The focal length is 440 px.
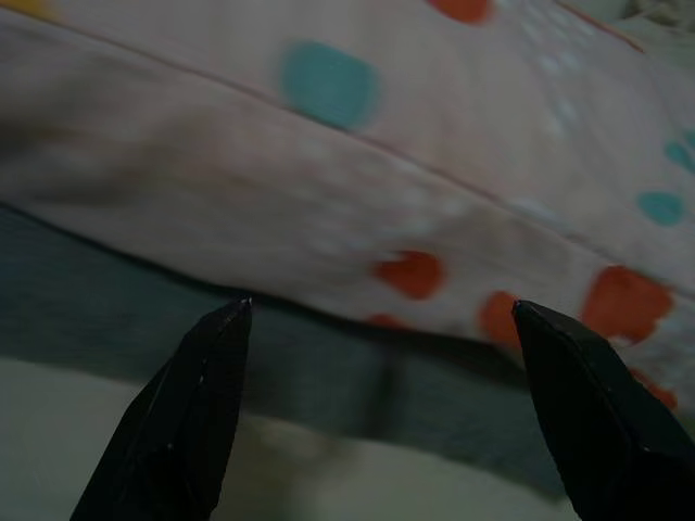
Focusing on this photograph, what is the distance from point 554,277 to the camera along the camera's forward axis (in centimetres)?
15.0

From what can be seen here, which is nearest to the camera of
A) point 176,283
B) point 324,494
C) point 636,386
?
point 636,386

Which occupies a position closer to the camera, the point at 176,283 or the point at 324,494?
the point at 176,283

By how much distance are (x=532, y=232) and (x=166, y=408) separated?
0.122 meters

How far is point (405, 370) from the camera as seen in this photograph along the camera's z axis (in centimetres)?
22.6

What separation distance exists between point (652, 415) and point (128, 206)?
0.164 m

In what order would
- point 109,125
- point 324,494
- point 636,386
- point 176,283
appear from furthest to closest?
point 324,494, point 176,283, point 109,125, point 636,386

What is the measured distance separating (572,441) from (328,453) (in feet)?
0.803

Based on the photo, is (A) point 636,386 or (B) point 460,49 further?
(B) point 460,49

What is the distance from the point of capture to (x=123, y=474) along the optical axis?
0.199ft

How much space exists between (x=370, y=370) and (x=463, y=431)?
0.064 meters

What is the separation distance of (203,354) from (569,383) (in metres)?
0.068

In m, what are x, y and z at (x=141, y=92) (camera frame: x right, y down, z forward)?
(-0.060, -0.048, 0.128)

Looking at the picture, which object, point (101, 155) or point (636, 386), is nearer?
point (636, 386)

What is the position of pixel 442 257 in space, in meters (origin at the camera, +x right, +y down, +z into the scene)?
(0.033, 0.000, 0.153)

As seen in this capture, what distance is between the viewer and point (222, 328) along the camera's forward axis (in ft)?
0.291

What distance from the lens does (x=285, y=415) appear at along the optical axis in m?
0.238

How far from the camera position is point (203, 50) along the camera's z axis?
126mm

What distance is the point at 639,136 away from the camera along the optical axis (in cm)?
15.8

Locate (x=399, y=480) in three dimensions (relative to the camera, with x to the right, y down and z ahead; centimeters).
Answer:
(3.5, 15.0, 29.6)

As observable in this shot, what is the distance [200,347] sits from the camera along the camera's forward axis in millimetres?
82

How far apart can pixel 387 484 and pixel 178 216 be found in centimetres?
23.2

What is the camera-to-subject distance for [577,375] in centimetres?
7.9
